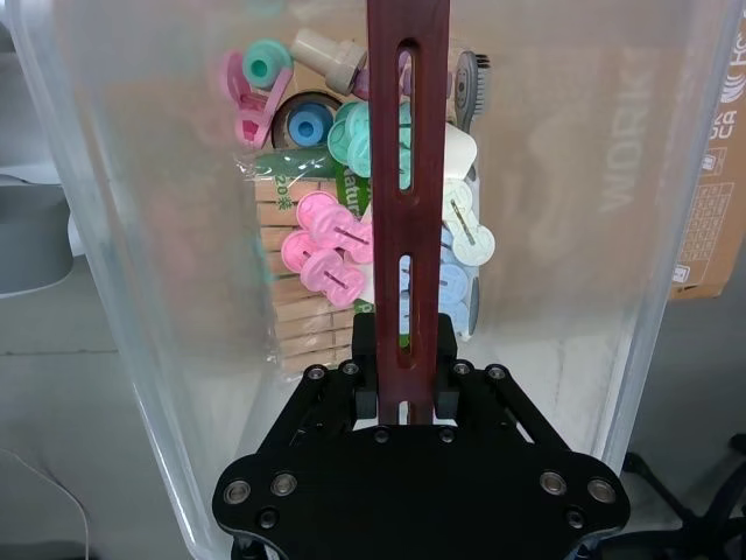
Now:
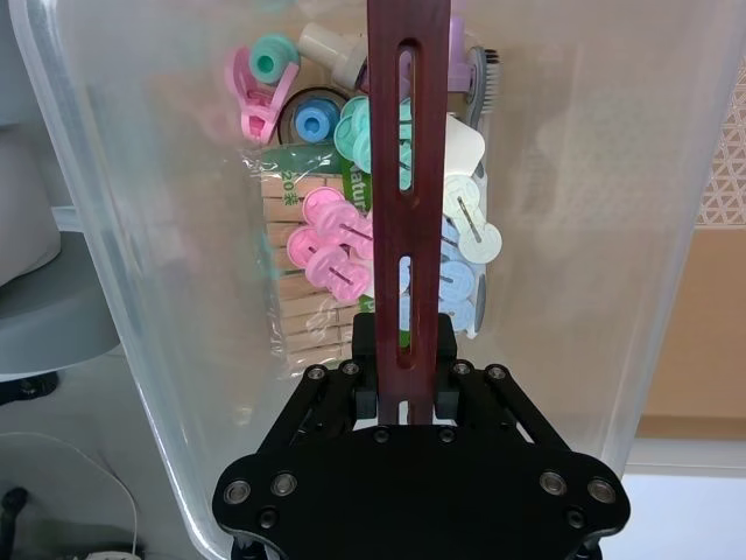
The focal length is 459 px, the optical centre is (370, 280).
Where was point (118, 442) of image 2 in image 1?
[62, 447]
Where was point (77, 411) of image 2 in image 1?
[14, 418]
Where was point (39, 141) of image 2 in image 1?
out of view
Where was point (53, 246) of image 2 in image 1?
out of view
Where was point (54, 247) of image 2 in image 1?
out of view
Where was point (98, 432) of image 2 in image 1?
[39, 438]
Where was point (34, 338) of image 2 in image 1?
out of view
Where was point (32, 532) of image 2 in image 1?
out of view
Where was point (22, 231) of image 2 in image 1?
out of view
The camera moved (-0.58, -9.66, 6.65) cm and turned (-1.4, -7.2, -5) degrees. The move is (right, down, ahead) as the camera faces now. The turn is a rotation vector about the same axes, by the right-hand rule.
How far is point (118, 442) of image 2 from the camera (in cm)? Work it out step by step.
Same point in image 1: (62, 447)
Lens distortion: small
Corrected for the turn = (62, 447) rotated by (1.4, 7.2, 5) degrees = (130, 400)
Shift in y = 400 - 442 = -42 px
Pixels from centre = 400 - 280 = 120 px
Depth = (focal length * move down - pixels from centre * move ahead) / shift = (459 * (-9.66) - 120 * 6.65) / (-42) = (-4433.94 - 798) / (-42) = -5231.94 / (-42) = 124.6 cm
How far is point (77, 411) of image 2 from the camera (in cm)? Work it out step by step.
Same point in image 1: (14, 418)
Lens distortion: small
Corrected for the turn = (14, 418) rotated by (1.4, 7.2, 5) degrees = (91, 369)
Shift in y = 369 - 411 = -42 px
Pixels from centre = 369 - 280 = 89 px
Depth = (focal length * move down - pixels from centre * move ahead) / shift = (459 * (-9.66) - 89 * 6.65) / (-42) = (-4433.94 - 591.85) / (-42) = -5025.79 / (-42) = 119.7 cm
